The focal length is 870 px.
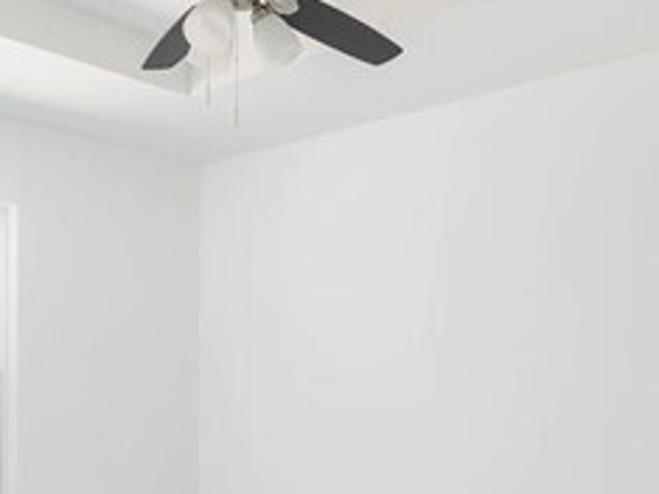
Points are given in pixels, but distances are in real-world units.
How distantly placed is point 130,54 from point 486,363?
71.6 inches

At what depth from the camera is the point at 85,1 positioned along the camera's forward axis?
10.2 ft

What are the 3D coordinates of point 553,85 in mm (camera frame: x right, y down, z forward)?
(829, -585, 3451)

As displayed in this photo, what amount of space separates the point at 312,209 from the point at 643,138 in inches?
60.3

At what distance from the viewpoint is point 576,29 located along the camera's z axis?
118 inches

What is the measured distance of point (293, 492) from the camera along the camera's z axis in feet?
13.3

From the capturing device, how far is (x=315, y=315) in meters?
4.10

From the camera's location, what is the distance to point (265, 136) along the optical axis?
4.17 metres

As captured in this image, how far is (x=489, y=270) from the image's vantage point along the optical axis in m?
3.55

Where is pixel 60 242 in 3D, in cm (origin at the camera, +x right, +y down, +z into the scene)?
(-125, -1, 400)

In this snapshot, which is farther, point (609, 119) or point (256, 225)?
point (256, 225)

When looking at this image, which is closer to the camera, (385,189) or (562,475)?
(562,475)

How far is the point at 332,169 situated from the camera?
13.5 ft

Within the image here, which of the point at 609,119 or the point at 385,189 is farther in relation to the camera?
the point at 385,189

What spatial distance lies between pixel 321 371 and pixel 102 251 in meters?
1.20

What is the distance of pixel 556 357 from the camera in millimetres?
3326

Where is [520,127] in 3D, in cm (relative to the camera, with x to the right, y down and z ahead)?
(73, -44, 353)

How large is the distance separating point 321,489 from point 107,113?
76.0 inches

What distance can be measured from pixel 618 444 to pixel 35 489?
96.9 inches

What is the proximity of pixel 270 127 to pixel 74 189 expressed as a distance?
96 centimetres

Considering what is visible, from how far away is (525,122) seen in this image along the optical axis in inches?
138
